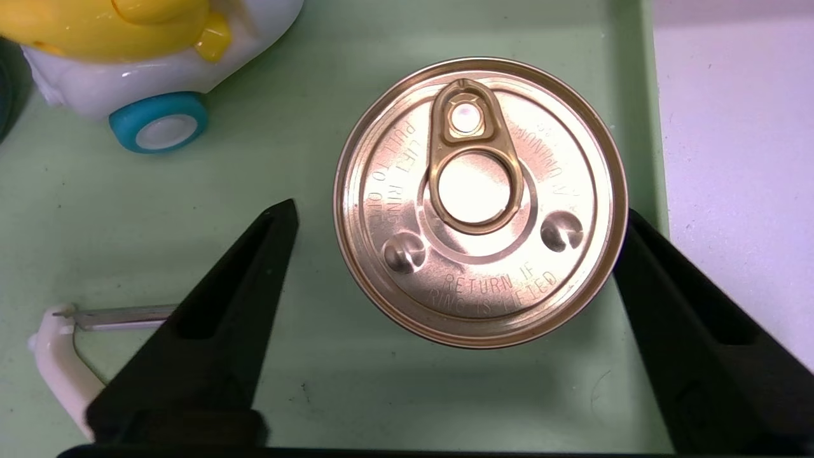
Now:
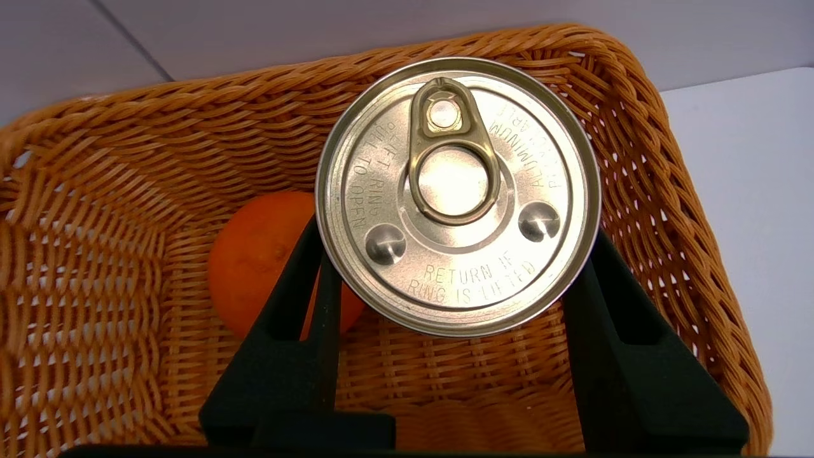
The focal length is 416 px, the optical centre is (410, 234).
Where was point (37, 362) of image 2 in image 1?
out of view
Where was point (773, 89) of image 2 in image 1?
out of view
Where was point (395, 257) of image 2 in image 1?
moved
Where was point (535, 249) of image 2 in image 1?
moved
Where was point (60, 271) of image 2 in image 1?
out of view
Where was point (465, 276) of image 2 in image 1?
moved
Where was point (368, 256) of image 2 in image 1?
moved
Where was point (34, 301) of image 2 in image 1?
out of view
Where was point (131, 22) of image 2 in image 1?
out of view
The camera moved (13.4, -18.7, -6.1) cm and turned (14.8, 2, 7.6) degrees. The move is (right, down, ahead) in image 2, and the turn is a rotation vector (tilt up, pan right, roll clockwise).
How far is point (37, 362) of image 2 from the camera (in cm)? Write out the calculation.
Match in image 1: out of view, so can't triangulate
Depth ~ 18.0 cm
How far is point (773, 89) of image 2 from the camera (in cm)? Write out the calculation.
Match in image 1: out of view, so can't triangulate
Depth ~ 29.6 cm
